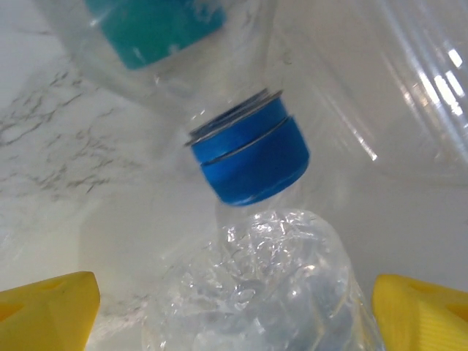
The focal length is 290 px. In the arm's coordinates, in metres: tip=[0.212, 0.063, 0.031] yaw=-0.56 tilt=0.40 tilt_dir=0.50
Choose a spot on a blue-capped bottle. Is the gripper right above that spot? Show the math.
Blue-capped bottle: at (248, 157)
Where the gripper would land: (223, 261)
Error right in the picture ≈ 0.000 m
Error up in the picture ≈ 0.043 m
Picture right, in the arm's axes = (cos(yaw), sin(yaw)) = (cos(-0.56), sin(-0.56)) = (0.847, -0.531)
Picture up, in the arm's axes = (-sin(yaw), cos(yaw)) = (0.531, 0.847)
Move = error right · picture right + error up · picture up = 0.000 · (0.847, -0.531) + 0.043 · (0.531, 0.847) = (0.023, 0.036) m
Goal = tip + move = (0.212, 0.063) + (0.023, 0.036) = (0.235, 0.099) m
Distance to move = √(0.023² + 0.036²) = 0.043 m
Lined up (within 0.02 m)? 0.043 ≥ 0.02, so no
